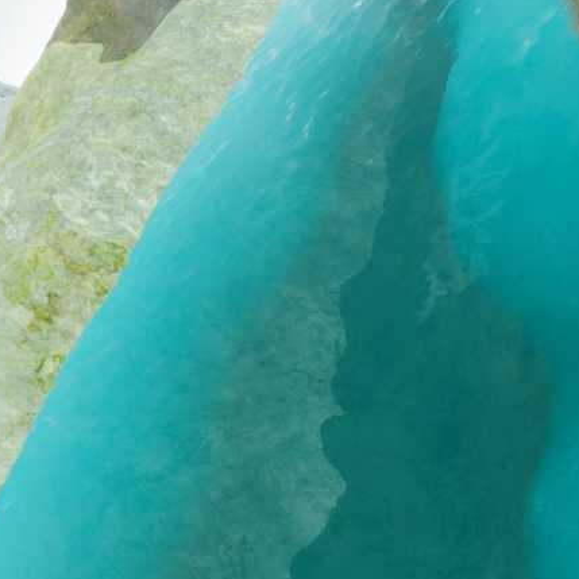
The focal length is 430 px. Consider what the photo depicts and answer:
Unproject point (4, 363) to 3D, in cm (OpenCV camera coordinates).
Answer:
(-1182, 314, 1758)

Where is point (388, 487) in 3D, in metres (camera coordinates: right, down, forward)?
(3.48, 7.03, 14.54)

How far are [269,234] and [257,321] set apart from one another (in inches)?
150

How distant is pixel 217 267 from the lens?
1928 centimetres

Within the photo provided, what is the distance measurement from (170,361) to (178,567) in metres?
7.68

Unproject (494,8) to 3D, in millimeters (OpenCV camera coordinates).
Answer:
(6103, -8231, 14009)

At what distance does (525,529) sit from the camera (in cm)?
825

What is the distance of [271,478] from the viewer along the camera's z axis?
46.5 feet

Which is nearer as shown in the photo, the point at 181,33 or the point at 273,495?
the point at 273,495

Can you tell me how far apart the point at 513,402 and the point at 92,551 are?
14.2 metres

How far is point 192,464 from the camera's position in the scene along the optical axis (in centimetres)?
1513

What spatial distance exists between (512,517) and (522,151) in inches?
353

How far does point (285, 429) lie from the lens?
49.5 feet

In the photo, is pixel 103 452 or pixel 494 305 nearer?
pixel 494 305

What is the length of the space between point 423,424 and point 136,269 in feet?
45.9

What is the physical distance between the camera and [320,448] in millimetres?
14614

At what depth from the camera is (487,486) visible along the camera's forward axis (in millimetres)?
13200

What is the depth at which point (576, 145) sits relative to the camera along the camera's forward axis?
31.0 ft

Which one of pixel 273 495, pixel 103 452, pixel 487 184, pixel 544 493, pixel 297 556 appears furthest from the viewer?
pixel 103 452

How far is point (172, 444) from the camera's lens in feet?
51.2

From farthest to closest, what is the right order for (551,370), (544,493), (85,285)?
(85,285) > (551,370) > (544,493)

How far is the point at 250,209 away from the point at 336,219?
3914mm

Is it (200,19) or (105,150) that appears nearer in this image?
(105,150)
